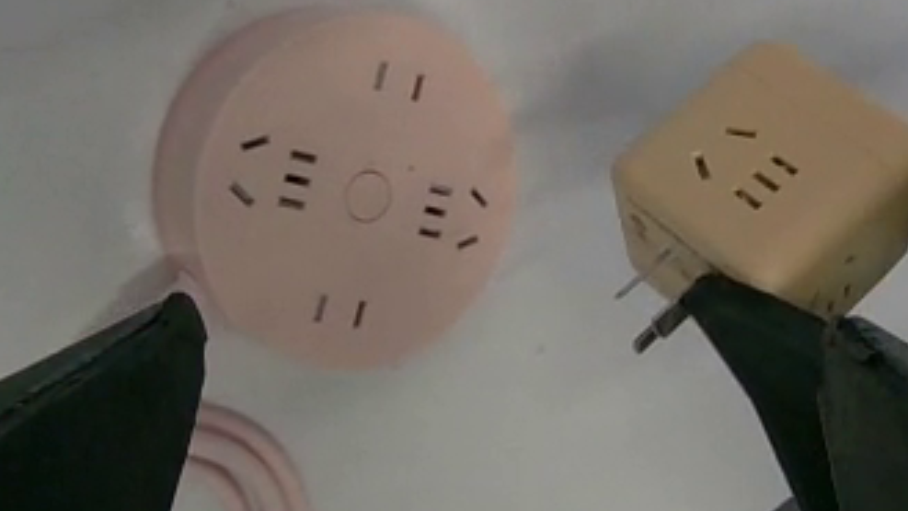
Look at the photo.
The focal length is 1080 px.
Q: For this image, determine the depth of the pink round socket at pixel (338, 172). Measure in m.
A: about 0.294 meters
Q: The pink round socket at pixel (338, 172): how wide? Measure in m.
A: about 0.104 meters
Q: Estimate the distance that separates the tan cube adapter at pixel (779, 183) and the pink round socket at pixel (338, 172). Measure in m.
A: about 0.119 meters
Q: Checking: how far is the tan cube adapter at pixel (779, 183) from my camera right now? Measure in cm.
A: about 25.4 centimeters
